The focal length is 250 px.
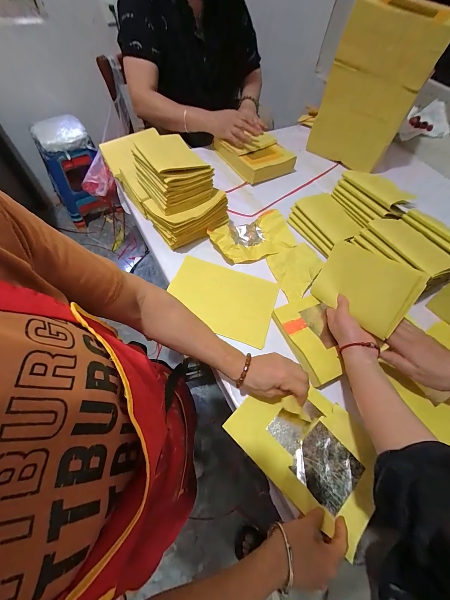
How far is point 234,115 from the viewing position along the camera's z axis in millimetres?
742

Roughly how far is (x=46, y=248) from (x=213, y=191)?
44.0 centimetres

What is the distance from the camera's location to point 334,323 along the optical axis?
43.7 centimetres

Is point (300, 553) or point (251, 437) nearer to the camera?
point (300, 553)

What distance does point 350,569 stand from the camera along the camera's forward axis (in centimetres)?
43.3

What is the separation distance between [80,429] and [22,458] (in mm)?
32

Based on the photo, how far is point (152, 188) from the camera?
555 millimetres

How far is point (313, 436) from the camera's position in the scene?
0.40 m

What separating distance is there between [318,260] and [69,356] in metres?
0.55

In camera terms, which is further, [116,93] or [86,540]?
[116,93]

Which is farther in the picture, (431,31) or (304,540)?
(431,31)

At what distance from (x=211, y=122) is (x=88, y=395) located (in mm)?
857

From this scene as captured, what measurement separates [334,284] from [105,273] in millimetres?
428

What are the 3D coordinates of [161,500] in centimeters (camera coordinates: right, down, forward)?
(-8.2, 25.9, 32.2)

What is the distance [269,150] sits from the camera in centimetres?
80.9

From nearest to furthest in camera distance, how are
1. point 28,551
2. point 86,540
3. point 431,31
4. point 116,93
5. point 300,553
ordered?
point 28,551 < point 86,540 < point 300,553 < point 431,31 < point 116,93

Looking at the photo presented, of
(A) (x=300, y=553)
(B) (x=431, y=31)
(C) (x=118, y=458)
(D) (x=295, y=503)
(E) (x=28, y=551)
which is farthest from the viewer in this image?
(B) (x=431, y=31)

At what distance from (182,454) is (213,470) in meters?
0.95

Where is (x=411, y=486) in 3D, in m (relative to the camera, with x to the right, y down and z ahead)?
(0.162, 0.163, 0.218)

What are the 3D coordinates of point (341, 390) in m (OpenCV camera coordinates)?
(0.212, 0.164, 0.455)

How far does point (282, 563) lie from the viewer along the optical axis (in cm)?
28.3

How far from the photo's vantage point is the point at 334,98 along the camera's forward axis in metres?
0.73

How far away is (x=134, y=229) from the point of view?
72.28 inches
